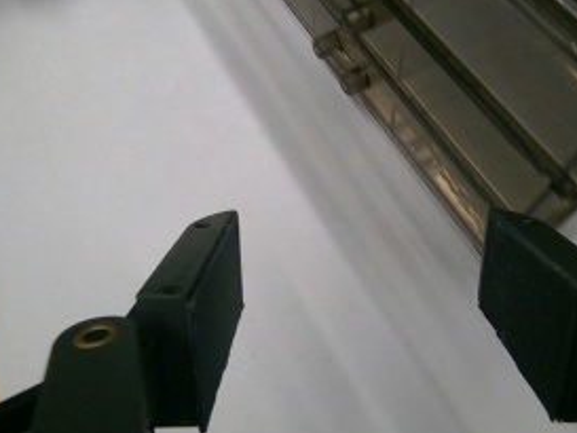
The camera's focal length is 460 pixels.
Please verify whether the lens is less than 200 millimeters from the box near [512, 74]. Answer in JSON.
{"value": true}

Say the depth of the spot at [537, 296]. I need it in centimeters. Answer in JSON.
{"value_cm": 7.7}

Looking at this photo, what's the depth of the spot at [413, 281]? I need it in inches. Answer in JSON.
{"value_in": 7.4}

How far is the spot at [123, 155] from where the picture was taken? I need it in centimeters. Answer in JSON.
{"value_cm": 22.7}

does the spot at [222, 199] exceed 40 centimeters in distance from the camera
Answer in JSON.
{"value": false}

